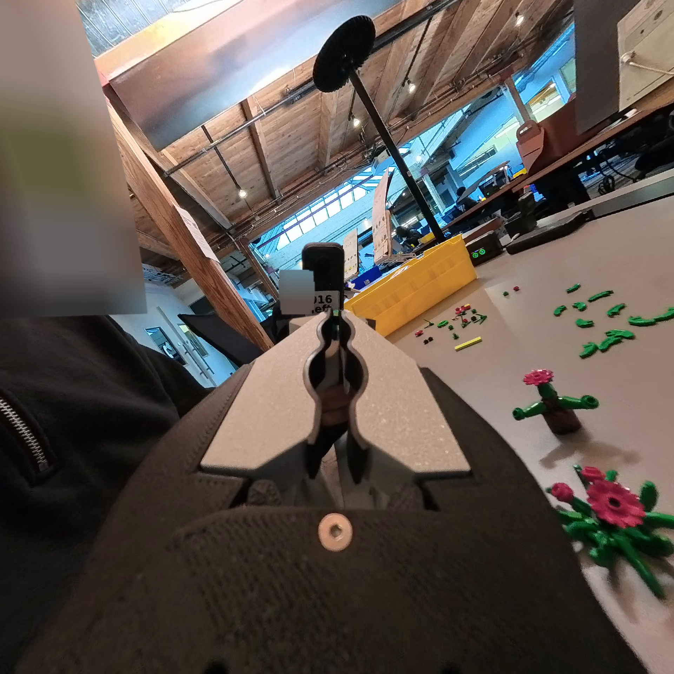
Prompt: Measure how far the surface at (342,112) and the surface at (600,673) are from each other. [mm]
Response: 6335

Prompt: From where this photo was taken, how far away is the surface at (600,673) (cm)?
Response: 3.6

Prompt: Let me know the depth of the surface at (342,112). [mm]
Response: 4959

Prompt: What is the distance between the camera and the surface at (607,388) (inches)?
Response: 7.0

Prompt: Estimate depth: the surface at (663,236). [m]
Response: 0.310

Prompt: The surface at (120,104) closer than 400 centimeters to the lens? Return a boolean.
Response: true

